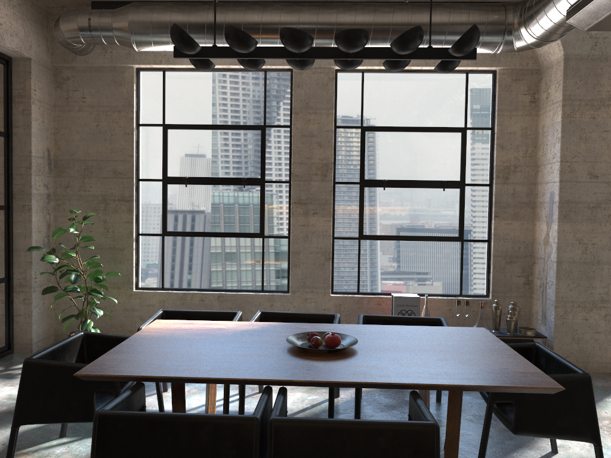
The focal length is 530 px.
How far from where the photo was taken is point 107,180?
5.99 metres

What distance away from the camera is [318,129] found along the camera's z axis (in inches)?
232

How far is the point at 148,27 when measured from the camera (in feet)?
17.0

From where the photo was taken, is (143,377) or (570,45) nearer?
(143,377)

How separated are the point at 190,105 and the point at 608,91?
4.36 m

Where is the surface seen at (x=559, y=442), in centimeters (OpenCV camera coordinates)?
(177, 148, 368)

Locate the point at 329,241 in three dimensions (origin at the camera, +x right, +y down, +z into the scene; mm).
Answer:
(264, 137, 5927)

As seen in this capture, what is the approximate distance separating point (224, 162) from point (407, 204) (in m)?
2.12

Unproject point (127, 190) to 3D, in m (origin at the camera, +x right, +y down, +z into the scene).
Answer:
(-2.02, -0.44, 5.99)

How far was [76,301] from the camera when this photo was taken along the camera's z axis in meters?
6.06

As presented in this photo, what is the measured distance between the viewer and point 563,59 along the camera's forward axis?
5.20m

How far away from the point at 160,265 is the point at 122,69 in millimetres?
2243

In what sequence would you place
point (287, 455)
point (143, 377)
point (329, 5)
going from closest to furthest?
1. point (287, 455)
2. point (143, 377)
3. point (329, 5)

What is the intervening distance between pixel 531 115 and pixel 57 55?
5.29m

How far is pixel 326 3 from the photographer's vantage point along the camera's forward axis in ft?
17.0

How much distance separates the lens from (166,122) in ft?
19.7

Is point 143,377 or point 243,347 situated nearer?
point 143,377

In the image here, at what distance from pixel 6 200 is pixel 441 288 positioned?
478cm

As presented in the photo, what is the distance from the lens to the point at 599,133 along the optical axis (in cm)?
521

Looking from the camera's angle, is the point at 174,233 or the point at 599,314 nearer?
the point at 599,314

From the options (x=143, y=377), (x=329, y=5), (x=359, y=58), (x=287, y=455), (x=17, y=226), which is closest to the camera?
(x=287, y=455)

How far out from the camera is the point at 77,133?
599cm

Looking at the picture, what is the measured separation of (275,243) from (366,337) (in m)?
2.72
